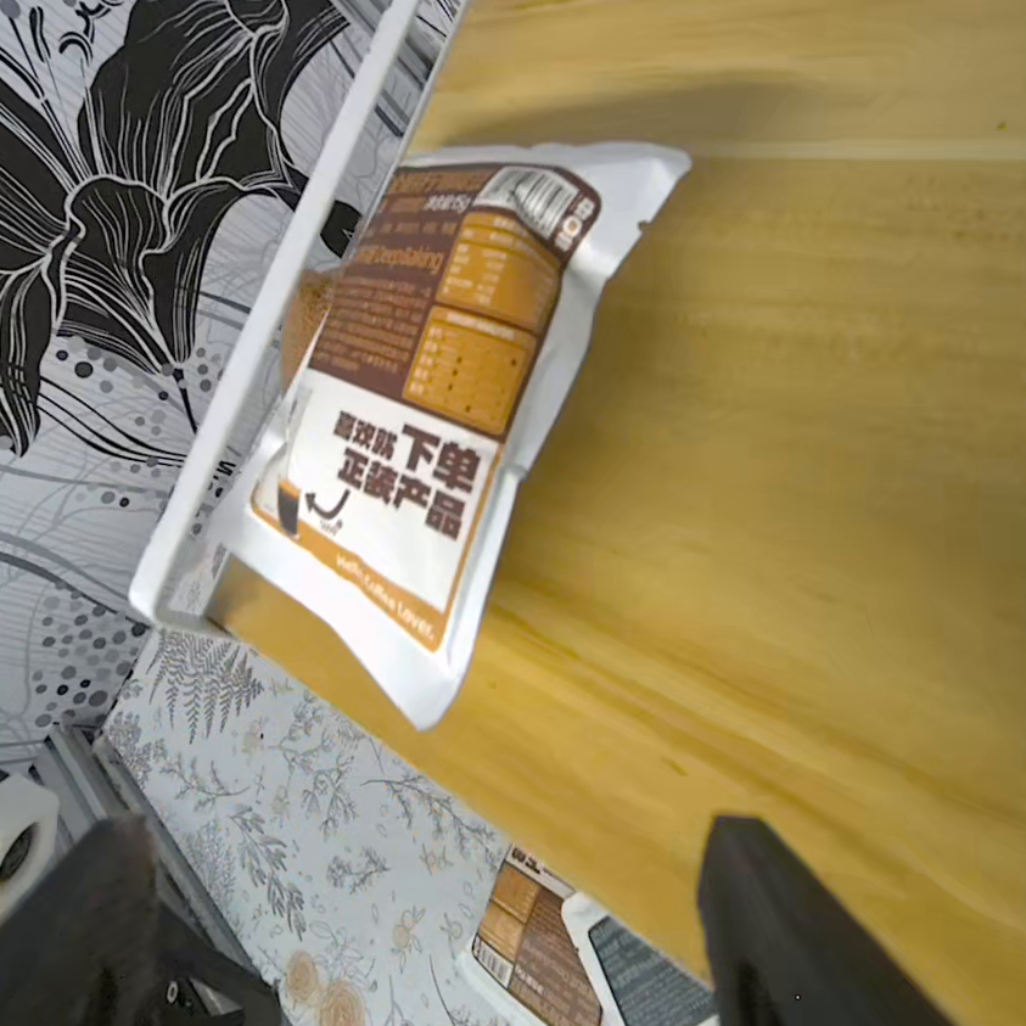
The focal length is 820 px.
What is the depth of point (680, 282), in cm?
17.3
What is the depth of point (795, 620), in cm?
13.5
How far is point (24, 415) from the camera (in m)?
0.714
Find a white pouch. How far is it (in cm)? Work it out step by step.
Location: (392, 453)
Edges: (328, 623), (537, 148)
Span in pixels = √((537 − 328)² + (623 − 148)²) = 519 px
Physical span ≈ 10.5 cm
Distance = focal length × physical span ÷ span in pixels = 820 × 10.5 ÷ 519 = 16.6 cm
